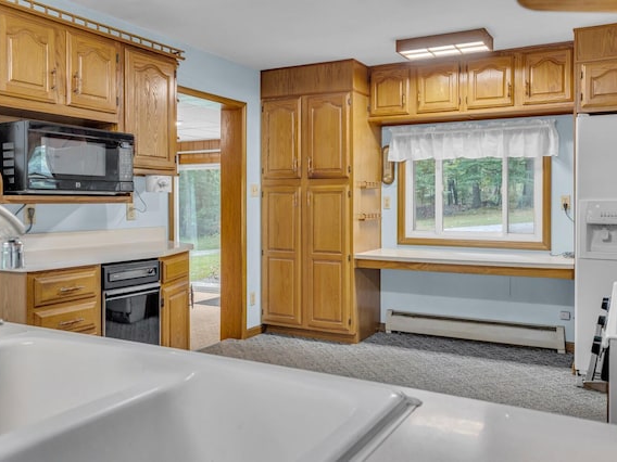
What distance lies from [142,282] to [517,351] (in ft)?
9.76

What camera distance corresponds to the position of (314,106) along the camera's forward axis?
4821mm

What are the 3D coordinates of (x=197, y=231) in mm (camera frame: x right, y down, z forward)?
(-1635, 8, 8303)

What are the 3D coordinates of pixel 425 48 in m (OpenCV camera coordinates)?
(0.84, -1.31, 4.06)

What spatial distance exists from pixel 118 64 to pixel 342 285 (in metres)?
2.45

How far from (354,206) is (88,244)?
84.3 inches

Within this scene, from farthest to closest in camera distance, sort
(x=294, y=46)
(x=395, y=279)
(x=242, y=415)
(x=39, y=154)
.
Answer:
(x=395, y=279) → (x=294, y=46) → (x=39, y=154) → (x=242, y=415)

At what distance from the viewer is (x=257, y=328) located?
5.07m

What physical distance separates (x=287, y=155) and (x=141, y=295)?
2146 millimetres

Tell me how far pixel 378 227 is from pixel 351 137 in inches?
38.2

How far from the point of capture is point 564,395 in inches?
138

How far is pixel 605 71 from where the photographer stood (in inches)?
148

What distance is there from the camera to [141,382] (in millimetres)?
1014

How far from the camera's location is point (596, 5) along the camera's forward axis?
71cm

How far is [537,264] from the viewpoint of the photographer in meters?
4.05

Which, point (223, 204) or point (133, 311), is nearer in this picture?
point (133, 311)

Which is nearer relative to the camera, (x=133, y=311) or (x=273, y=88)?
(x=133, y=311)

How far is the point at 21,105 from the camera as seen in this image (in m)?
2.86

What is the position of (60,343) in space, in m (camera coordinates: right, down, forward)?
(-0.54, 0.25, 1.24)

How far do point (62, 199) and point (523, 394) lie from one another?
2939 mm

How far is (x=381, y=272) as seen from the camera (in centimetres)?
527

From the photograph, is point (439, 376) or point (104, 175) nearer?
point (104, 175)

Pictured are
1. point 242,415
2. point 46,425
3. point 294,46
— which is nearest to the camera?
point 46,425
